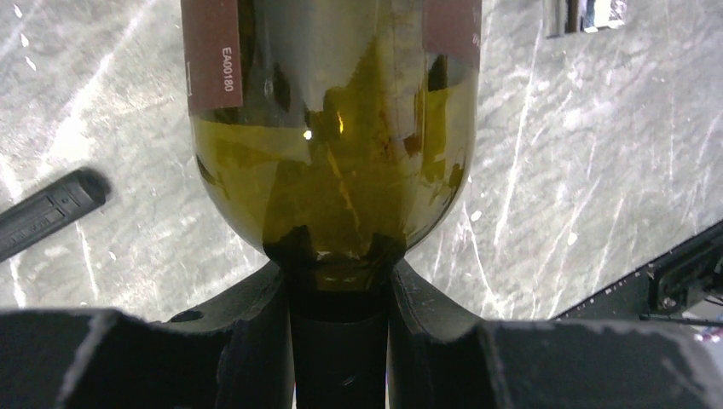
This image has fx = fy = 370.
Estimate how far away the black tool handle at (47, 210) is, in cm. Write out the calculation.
Physical span ≈ 1.8 cm
Edges: (37, 192), (58, 229)
Apparent span = √((58 − 37)² + (229 − 192)²) = 43 px
Distance from the camera = focal length × physical span / apparent span = 370 × 1.8 / 43 = 15.5 cm
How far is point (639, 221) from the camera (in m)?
0.331
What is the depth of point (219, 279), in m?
0.208
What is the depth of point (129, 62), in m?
0.162
